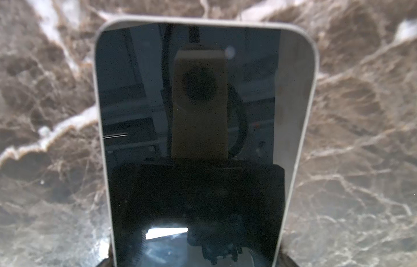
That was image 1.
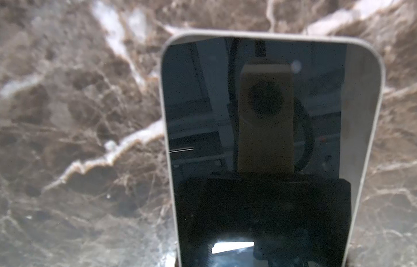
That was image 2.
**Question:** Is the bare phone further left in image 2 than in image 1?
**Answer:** no

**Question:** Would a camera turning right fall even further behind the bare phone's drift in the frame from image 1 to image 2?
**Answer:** no

